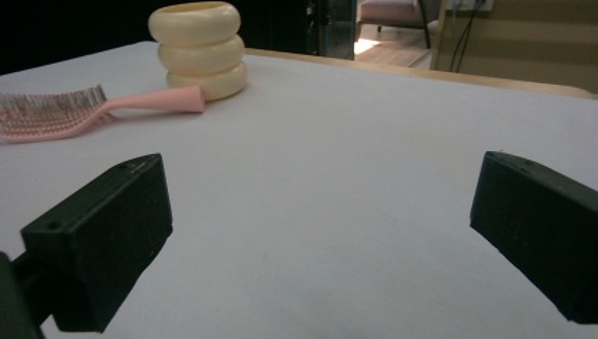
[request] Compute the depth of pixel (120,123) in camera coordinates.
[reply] 13.2 in.
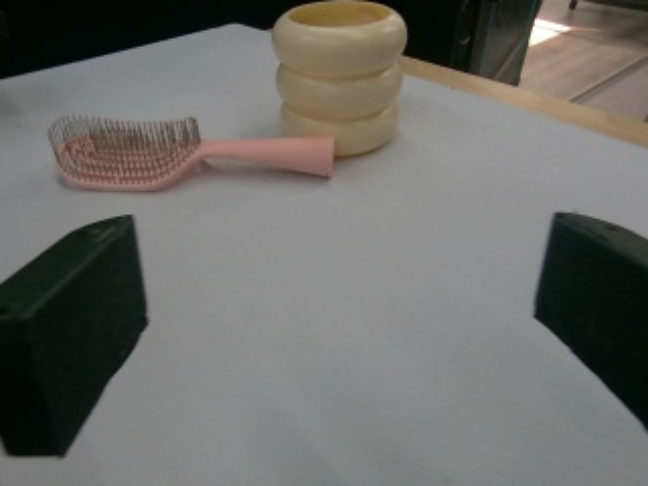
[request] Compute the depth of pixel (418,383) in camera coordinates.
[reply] 8.1 in.
